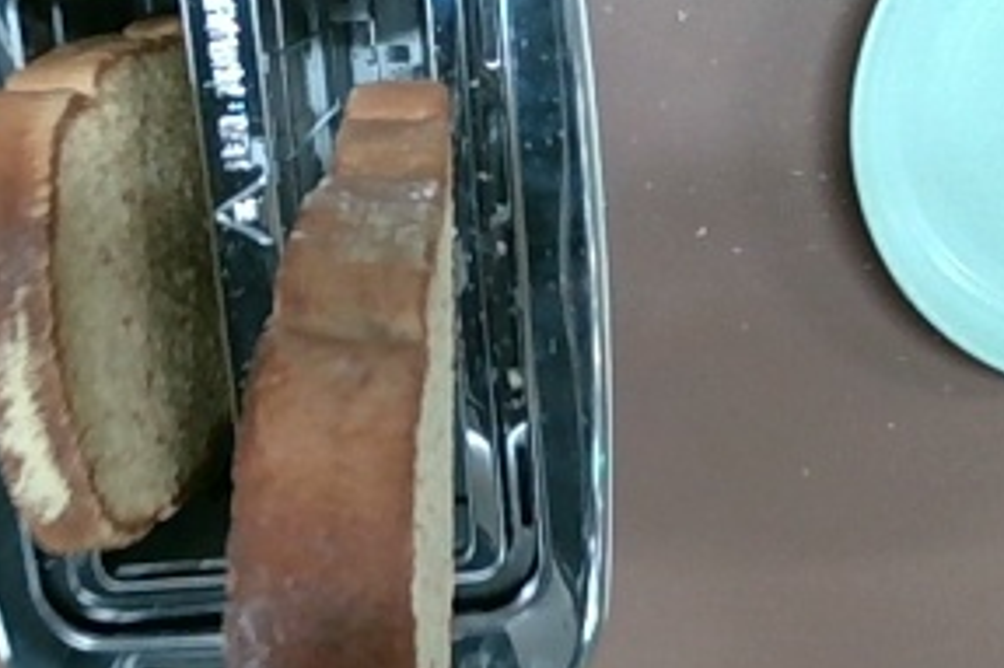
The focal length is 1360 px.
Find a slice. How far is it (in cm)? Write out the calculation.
Position in the image: (82, 204)
Edge pixels: (61, 50), (117, 547)
Apparent span = sqrt((117 - 61)^2 + (547 - 50)^2) = 500 px
Actual span ≈ 10.4 cm
Depth = focal length * actual span / apparent span = 1360 * 10.4 / 500 = 28.3 cm
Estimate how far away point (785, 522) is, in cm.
50.6
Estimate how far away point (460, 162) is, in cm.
29.4
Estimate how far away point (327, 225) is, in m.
0.163
